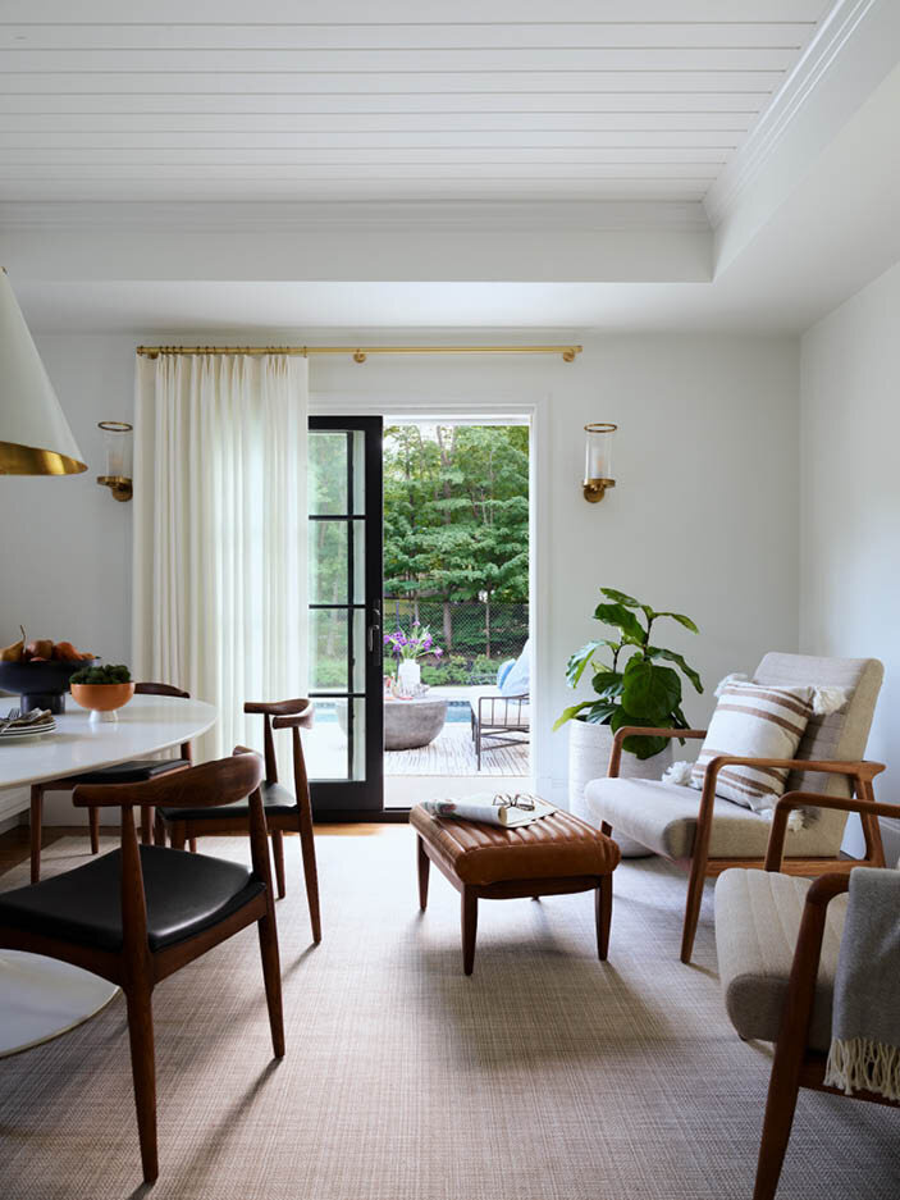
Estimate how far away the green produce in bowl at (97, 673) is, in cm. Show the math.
Edges: (71, 677), (131, 675)
Physical size ~ 17.1 cm
Apparent size = sqrt((131 - 71)**2 + (677 - 675)**2) = 60 px
Focal length ~ 770 px
Depth = focal length * physical size / apparent size = 770 * 17.1 / 60 = 219.5 cm
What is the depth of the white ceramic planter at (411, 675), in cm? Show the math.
Edges: (406, 658), (409, 697)
Physical size ~ 33.4 cm
Apparent size = sqrt((409 - 406)**2 + (697 - 658)**2) = 39 px
Depth = focal length * physical size / apparent size = 770 * 33.4 / 39 = 659.4 cm
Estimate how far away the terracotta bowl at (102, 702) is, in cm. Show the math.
Edges: (71, 697), (133, 696)
Physical size ~ 17.7 cm
Apparent size = sqrt((133 - 71)**2 + (697 - 696)**2) = 62 px
Depth = focal length * physical size / apparent size = 770 * 17.7 / 62 = 219.8 cm
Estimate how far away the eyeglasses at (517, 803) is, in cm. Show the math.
Edges: (494, 797), (536, 805)
Physical size ~ 14.6 cm
Apparent size = sqrt((536 - 494)**2 + (805 - 797)**2) = 43 px
Depth = focal length * physical size / apparent size = 770 * 14.6 / 43 = 261.4 cm
